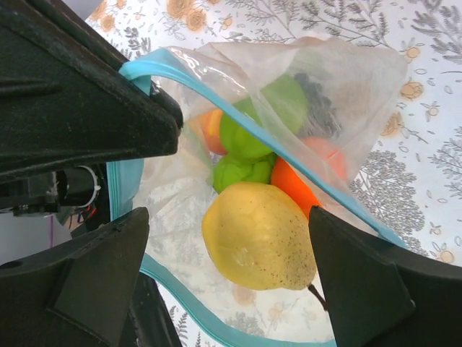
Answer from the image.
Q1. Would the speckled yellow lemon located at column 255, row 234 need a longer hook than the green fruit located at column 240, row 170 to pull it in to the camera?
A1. No

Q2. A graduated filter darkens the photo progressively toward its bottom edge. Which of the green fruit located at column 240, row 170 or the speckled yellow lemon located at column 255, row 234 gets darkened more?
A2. The speckled yellow lemon

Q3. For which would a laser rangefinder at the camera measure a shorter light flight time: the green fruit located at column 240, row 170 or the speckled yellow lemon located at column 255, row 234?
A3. The speckled yellow lemon

